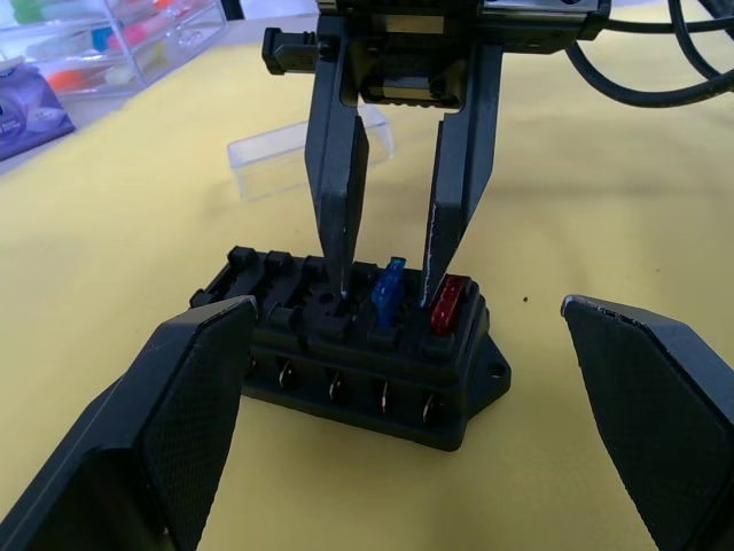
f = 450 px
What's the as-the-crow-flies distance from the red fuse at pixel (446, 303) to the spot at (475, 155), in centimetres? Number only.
4.2
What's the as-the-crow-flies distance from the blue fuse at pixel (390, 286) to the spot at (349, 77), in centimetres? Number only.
6.8
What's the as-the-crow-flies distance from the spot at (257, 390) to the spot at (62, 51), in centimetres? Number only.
54.8
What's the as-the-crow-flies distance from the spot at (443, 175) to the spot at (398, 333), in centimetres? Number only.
4.6
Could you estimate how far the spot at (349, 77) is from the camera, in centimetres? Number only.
14.2
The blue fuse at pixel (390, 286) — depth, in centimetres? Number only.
13.3
